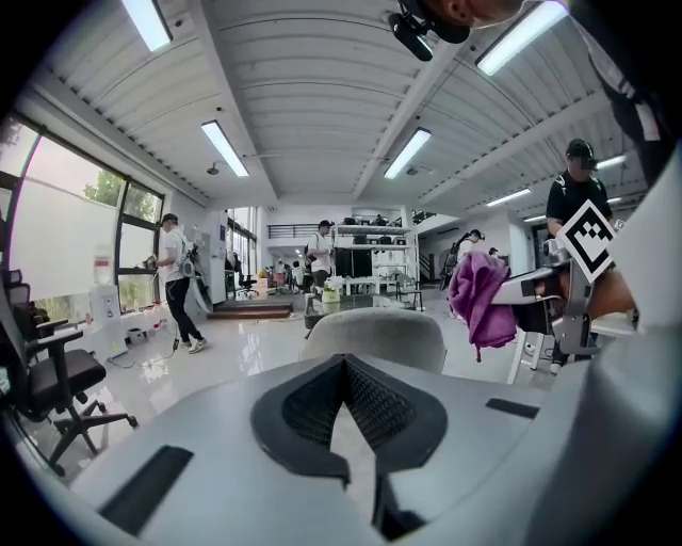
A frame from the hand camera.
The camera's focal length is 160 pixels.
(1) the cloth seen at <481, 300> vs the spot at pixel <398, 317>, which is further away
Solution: the spot at pixel <398, 317>
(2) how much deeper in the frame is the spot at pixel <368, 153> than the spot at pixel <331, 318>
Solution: 2.11 metres
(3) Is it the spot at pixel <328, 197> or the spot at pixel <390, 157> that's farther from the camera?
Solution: the spot at pixel <328, 197>
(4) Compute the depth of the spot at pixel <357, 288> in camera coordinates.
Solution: 4.22 metres
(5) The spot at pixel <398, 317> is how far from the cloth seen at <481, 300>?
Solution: 0.14 metres
